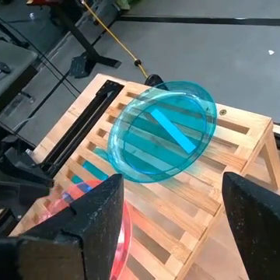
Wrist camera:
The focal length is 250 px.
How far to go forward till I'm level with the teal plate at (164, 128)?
Around 23.0 cm

